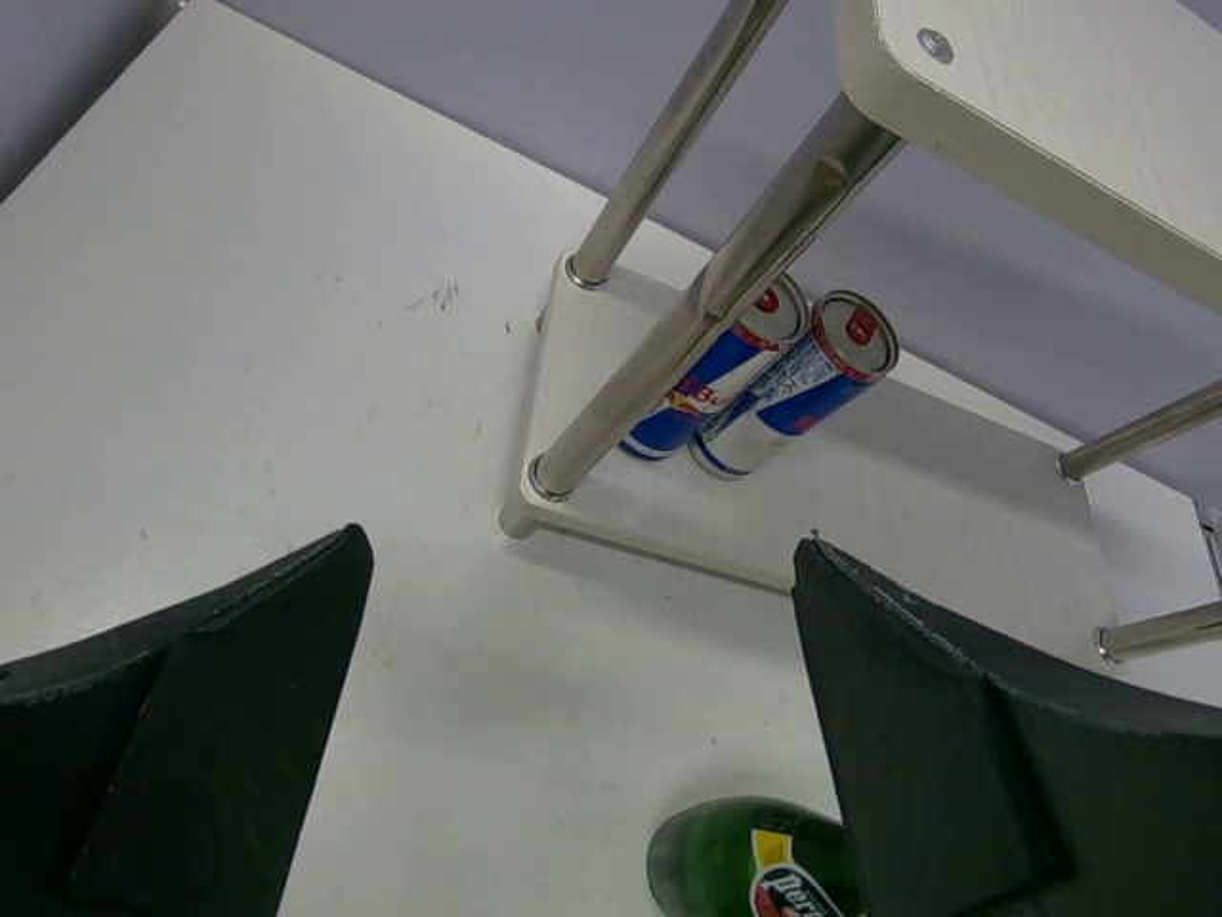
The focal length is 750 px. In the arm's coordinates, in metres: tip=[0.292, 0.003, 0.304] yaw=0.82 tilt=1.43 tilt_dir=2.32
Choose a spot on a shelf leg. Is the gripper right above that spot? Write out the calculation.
Shelf leg: at (842, 153)
Going straight down, the gripper lands at: (354, 757)
Offset right in the image ≈ 0.071 m
Offset up in the image ≈ 0.135 m
Image right, in the arm's axes = (cos(yaw), sin(yaw)) = (cos(0.82), sin(0.82)) = (0.682, 0.731)
Image up, in the arm's axes = (-sin(yaw), cos(yaw)) = (-0.731, 0.682)
Move = offset right * image right + offset up * image up = 0.071 * (0.682, 0.731) + 0.135 * (-0.731, 0.682) = (-0.050, 0.144) m
Goal = tip + move = (0.292, 0.003) + (-0.050, 0.144) = (0.242, 0.147) m
Distance to move = sqrt((-0.050)^2 + 0.144^2) = 0.152 m
Lined up (within 0.02 m)? 0.152 >= 0.02, so no
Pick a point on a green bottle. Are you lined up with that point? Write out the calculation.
Green bottle: at (739, 854)
Going straight down, the gripper lands at: (354, 757)
Offset right in the image ≈ 0.171 m
Offset up in the image ≈ -0.041 m
Image right, in the arm's axes = (cos(yaw), sin(yaw)) = (cos(0.82), sin(0.82)) = (0.682, 0.731)
Image up, in the arm's axes = (-sin(yaw), cos(yaw)) = (-0.731, 0.682)
Move = offset right * image right + offset up * image up = 0.171 * (0.682, 0.731) + (-0.041) * (-0.731, 0.682) = (0.147, 0.097) m
Goal = tip + move = (0.292, 0.003) + (0.147, 0.097) = (0.439, 0.100) m
Distance to move = sqrt(0.147^2 + 0.097^2) = 0.176 m
Lined up (within 0.02 m)? 0.176 >= 0.02, so no
